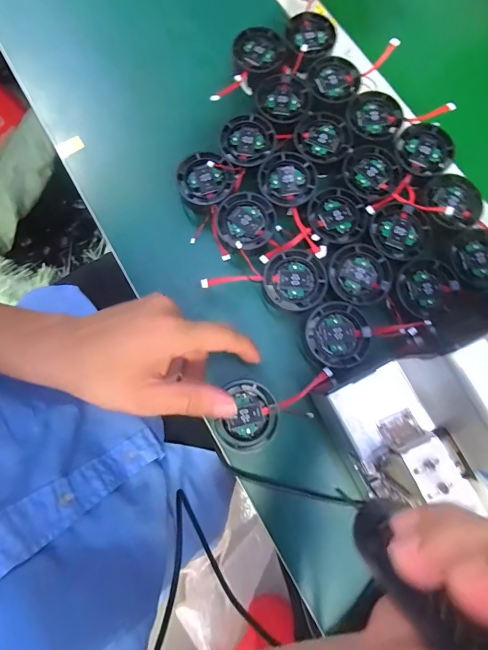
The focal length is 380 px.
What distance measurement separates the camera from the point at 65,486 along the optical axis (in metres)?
0.297

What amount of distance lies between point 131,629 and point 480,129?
2239 millimetres

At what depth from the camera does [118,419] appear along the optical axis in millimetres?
384

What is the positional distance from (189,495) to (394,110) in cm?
45.5

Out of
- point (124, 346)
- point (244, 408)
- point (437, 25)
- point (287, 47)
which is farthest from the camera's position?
point (437, 25)

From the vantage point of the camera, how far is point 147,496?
37.4cm

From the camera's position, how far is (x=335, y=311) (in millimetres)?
314

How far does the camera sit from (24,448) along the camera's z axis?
0.887 ft

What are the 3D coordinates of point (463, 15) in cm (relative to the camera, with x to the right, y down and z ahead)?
(96.2, -136.7, 150.7)

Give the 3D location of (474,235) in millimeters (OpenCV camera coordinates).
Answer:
(198, -81, 323)

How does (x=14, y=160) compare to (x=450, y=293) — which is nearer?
(x=450, y=293)

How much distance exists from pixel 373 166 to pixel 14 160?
80.2cm

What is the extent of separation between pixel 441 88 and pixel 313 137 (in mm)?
1913

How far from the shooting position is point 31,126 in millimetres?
750

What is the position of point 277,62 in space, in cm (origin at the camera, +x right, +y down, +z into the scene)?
(3.2, -26.4, 34.1)

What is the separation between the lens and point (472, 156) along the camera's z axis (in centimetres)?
181.8

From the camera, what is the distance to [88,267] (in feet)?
1.428

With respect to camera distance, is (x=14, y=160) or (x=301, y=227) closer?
(x=301, y=227)

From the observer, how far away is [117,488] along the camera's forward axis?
0.340 m

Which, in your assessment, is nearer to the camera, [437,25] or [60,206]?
[60,206]

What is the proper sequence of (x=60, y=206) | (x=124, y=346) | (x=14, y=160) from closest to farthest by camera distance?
1. (x=124, y=346)
2. (x=14, y=160)
3. (x=60, y=206)

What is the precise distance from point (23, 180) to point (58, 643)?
83.6 cm

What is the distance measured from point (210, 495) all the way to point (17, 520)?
25.8cm
